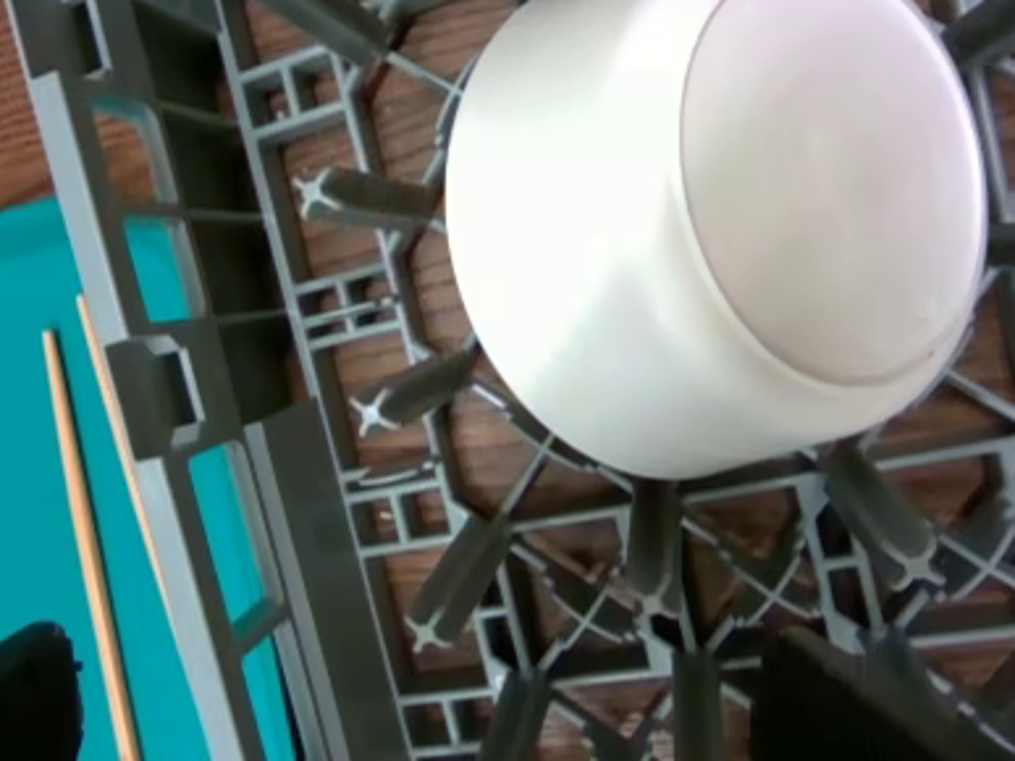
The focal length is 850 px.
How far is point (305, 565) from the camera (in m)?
0.25
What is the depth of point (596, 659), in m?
0.27
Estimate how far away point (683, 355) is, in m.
0.15
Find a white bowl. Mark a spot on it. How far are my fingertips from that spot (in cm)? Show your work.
Where the fingertips would meet: pixel (412, 681), depth ≈ 9.5 cm
White bowl: pixel (712, 192), depth ≈ 14.6 cm
Forward = object depth − fingertip depth = 14.6 − 9.5 = 5.1 cm
Right of the fingertips ≈ 5.1 cm
Down from the fingertips ≈ -6.5 cm
Straight-line distance = √(forward² + right² + down²) = √(5.1² + 5.1² + (-6.5)²) = 9.7 cm
